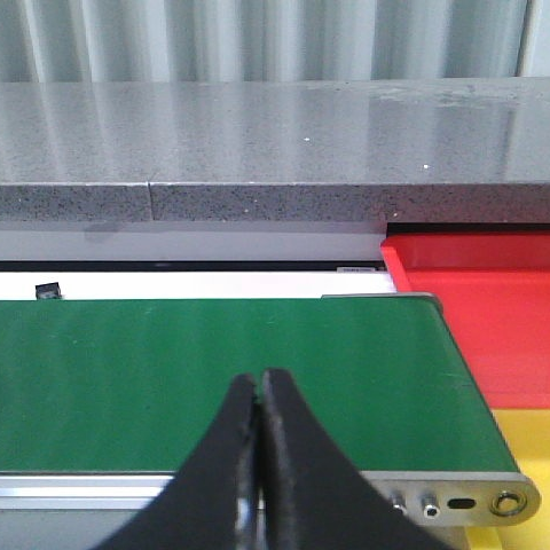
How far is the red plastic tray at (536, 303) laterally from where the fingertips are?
right: 236mm

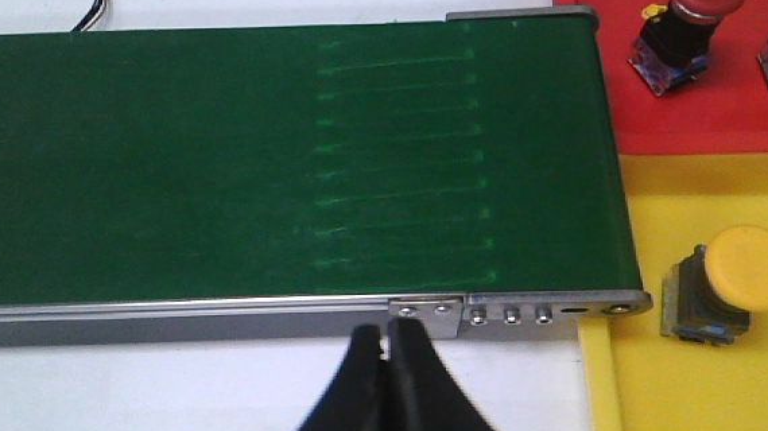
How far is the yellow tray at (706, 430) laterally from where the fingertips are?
right: 151mm

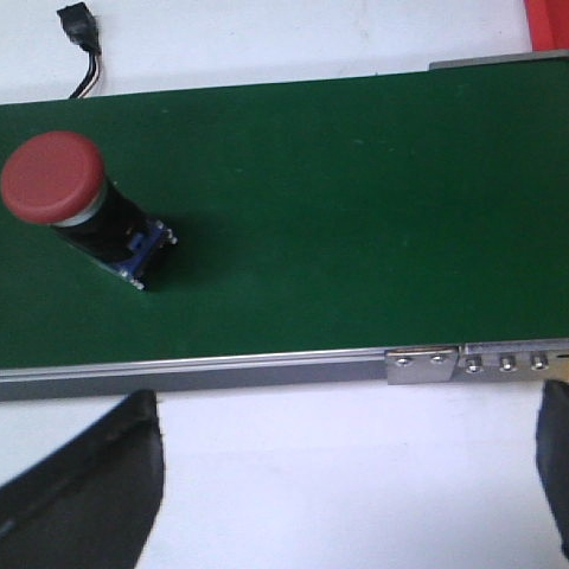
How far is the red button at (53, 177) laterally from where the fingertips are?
left: 105mm

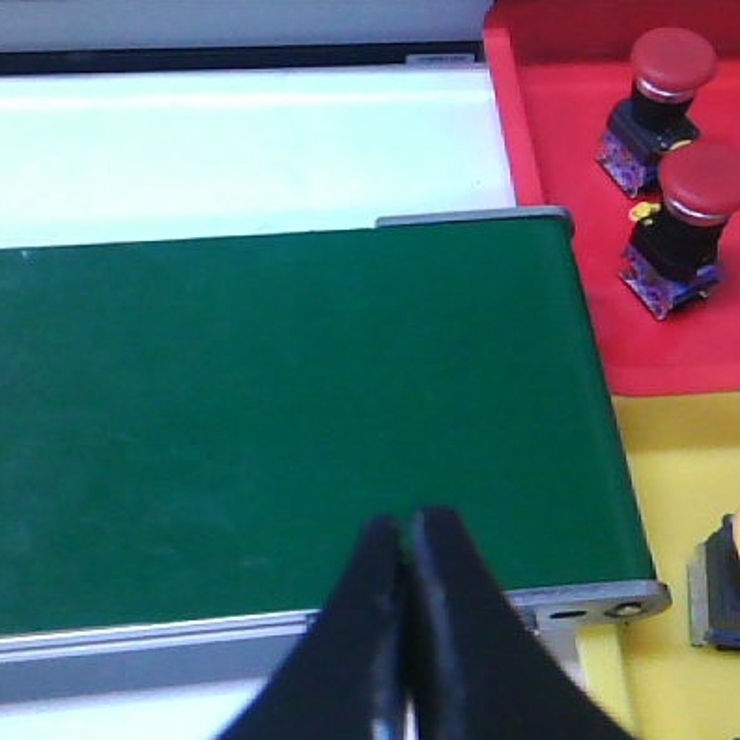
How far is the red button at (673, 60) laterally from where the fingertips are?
right: 114mm

